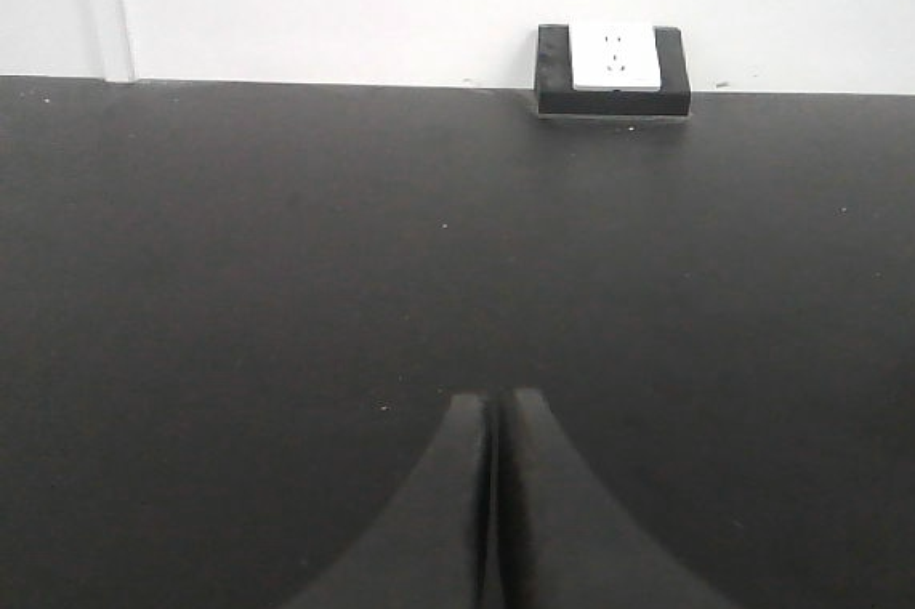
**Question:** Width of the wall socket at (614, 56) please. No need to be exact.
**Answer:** 86 mm

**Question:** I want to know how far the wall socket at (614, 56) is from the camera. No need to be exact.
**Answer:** 781 mm

